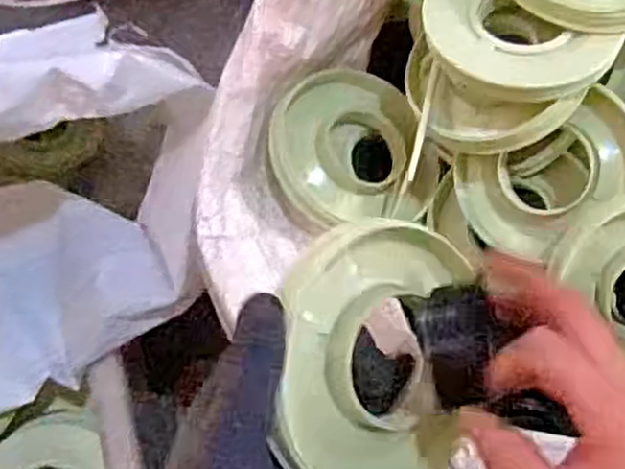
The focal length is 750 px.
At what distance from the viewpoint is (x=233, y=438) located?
32.0cm

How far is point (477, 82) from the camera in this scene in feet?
1.53

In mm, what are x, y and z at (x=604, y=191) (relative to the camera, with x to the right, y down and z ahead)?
(197, -29, 483)

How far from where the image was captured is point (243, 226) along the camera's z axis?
53.0 centimetres

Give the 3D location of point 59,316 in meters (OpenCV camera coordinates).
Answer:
(-0.213, 0.069, 0.712)

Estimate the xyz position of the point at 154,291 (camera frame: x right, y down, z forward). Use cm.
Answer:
(-12.2, 4.4, 64.6)

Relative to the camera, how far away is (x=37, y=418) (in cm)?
78.3

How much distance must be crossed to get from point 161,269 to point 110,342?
7.8 cm

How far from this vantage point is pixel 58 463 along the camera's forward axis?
0.79 m

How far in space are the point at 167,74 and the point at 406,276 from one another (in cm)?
29.5

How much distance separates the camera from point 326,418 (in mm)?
363

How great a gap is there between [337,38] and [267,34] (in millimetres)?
57

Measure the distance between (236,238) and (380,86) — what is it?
16.7 centimetres

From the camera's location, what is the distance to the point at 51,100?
57.1 cm

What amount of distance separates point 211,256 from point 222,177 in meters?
0.06

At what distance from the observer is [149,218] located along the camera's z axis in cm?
66.0

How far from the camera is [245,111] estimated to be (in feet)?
1.74
